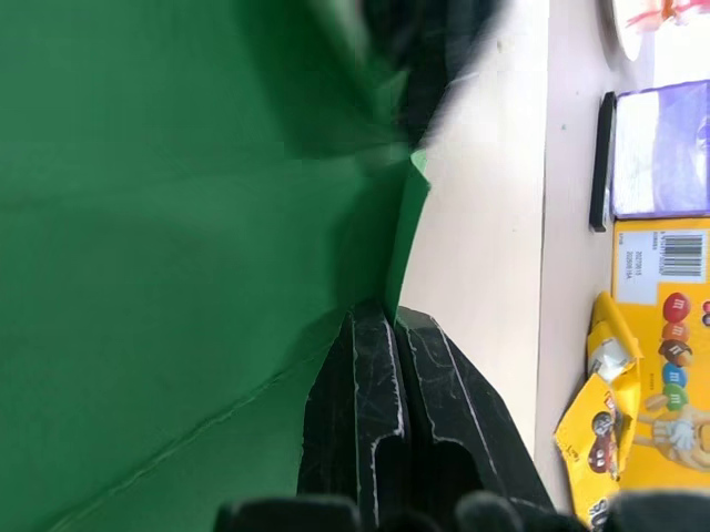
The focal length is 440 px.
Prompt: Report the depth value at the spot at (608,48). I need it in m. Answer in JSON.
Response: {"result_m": 0.352}

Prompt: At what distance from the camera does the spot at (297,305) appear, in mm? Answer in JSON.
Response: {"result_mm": 94}

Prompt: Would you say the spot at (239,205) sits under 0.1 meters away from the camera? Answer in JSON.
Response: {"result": true}

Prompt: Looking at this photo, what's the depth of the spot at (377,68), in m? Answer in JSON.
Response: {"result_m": 0.096}

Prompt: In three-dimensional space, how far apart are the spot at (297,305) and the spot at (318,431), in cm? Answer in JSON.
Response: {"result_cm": 3.7}

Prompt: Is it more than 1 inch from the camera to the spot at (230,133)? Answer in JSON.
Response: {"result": true}

